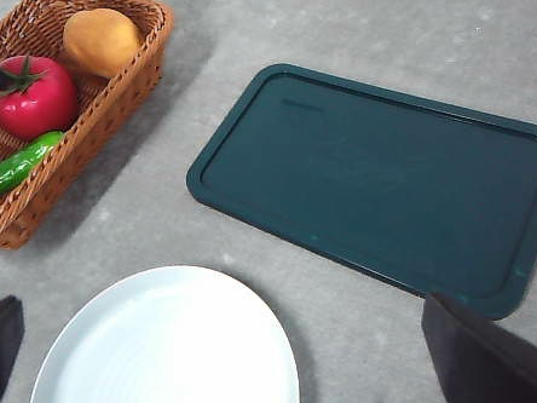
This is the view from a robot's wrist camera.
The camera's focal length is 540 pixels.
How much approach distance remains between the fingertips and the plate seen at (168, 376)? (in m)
The plate seen at (168, 376) is 0.20m ahead.

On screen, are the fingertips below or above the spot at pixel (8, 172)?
The fingertips appear below the spot at pixel (8, 172) in the image.

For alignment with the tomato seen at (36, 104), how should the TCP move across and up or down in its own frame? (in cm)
Shift 16cm left and 4cm down.

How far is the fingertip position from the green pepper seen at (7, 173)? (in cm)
Estimated at 41cm.

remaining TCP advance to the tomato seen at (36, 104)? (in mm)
About 369mm.

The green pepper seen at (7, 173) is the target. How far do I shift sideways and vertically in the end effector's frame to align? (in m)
Shift 0.19m left and 0.10m down.

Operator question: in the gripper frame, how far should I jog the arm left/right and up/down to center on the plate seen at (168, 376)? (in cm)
Shift 4cm left and 19cm down.

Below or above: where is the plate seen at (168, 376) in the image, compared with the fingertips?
In the image, the plate seen at (168, 376) is below the fingertips.

